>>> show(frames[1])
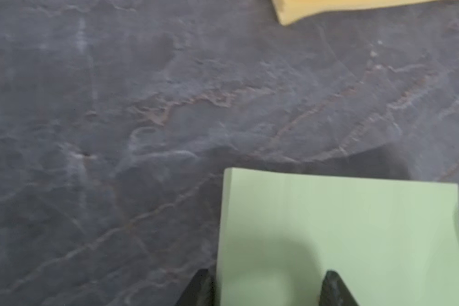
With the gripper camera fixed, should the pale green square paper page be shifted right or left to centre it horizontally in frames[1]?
left

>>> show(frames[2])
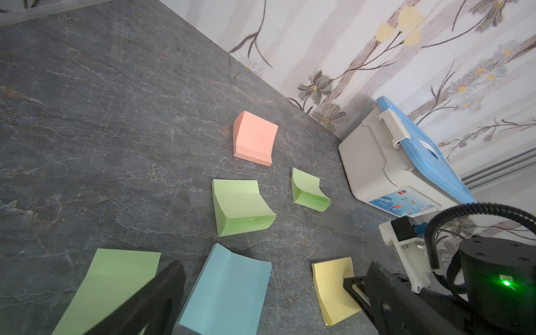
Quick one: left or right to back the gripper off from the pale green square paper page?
right

